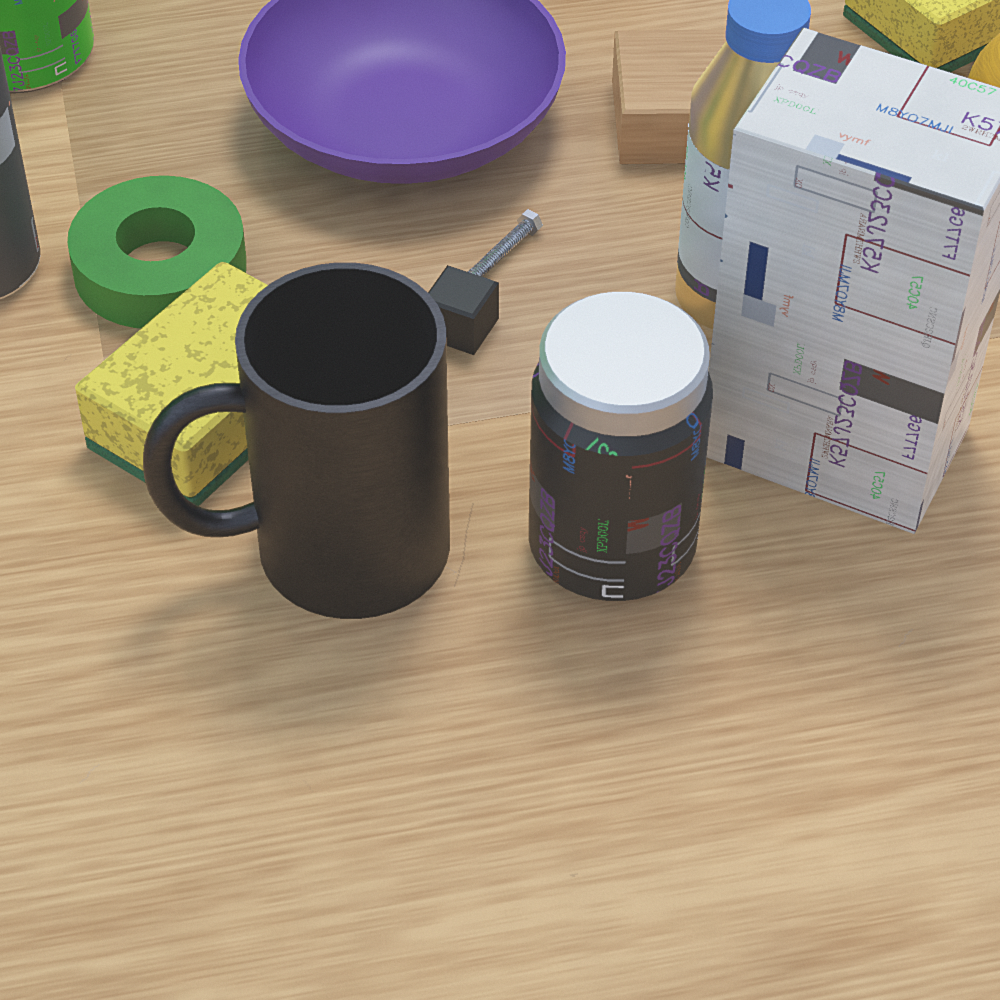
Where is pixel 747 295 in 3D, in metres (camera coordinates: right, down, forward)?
(0.087, -0.072, 0.822)

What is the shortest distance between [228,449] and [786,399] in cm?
20.8

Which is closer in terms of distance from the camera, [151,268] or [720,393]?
[720,393]

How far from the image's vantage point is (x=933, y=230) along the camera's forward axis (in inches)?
29.99

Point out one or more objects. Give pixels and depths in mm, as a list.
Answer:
- mug (324, 466): 780 mm
- bolt (508, 242): 961 mm

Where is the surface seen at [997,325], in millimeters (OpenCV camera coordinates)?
(200, -70, 941)

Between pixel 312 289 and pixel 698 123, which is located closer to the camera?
pixel 312 289

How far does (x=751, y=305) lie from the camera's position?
825 mm

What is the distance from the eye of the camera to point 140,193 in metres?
0.962

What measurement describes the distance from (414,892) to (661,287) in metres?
0.300

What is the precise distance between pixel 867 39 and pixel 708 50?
0.311 feet

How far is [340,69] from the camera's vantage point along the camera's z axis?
1.036m

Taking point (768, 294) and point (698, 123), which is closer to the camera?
point (768, 294)

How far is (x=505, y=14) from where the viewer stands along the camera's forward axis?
103.3 centimetres

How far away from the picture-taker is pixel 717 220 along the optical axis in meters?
0.896

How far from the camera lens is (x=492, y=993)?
745mm

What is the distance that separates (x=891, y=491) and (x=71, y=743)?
30.8 cm

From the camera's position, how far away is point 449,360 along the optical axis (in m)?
0.927
